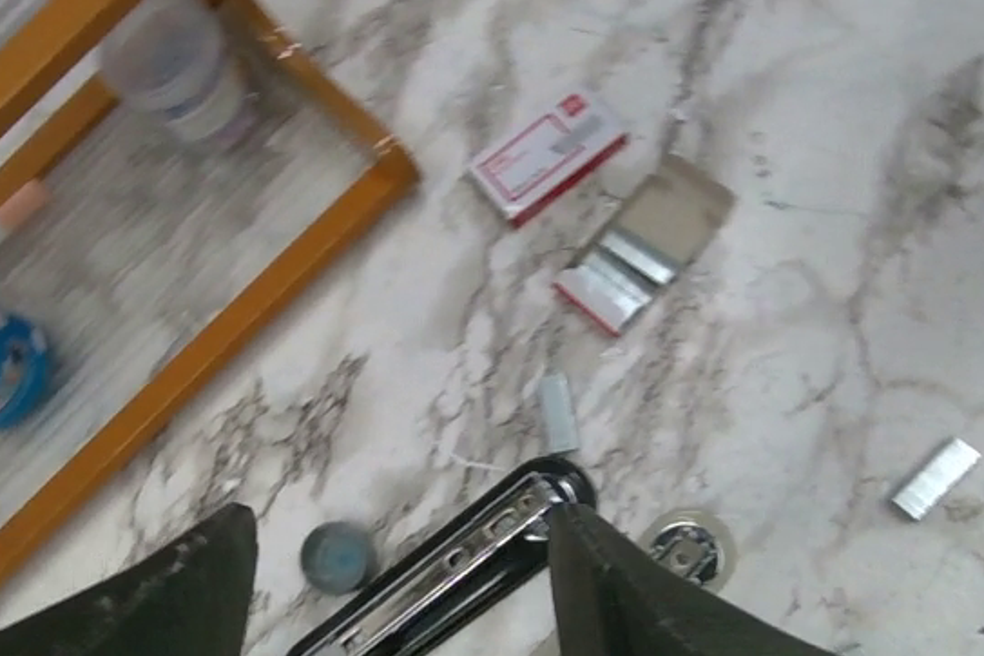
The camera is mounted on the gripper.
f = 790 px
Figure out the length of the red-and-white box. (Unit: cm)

Somewhere around 7.0 centimetres.

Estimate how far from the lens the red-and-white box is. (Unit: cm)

Looks like 37.2 centimetres.

